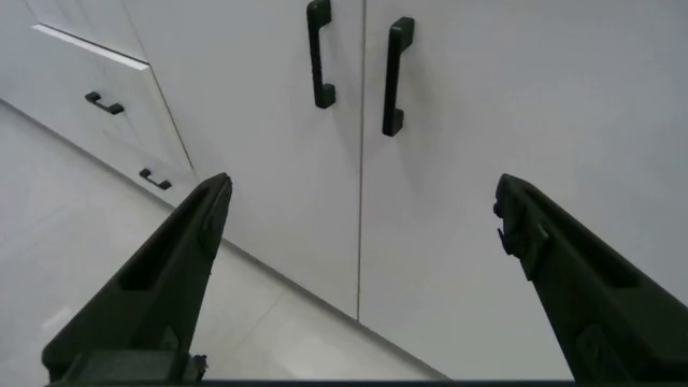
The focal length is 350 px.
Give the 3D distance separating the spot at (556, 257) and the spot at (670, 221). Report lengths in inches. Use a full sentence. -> Going straight from the spot at (556, 257) to the spot at (670, 221) covers 9.9 in.
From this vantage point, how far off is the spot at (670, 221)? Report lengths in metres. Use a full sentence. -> In camera coordinates, the spot at (670, 221) has a depth of 0.256 m.
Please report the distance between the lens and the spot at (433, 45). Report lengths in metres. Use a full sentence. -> The spot at (433, 45) sits 0.275 m from the camera.
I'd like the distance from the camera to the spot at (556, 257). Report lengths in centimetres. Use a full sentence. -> Along the camera's viewing axis, the spot at (556, 257) is 9.0 cm out.
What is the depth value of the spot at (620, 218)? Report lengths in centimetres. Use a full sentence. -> Seen from the camera, the spot at (620, 218) lies at a depth of 27.5 cm.
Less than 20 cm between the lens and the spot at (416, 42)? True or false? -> false
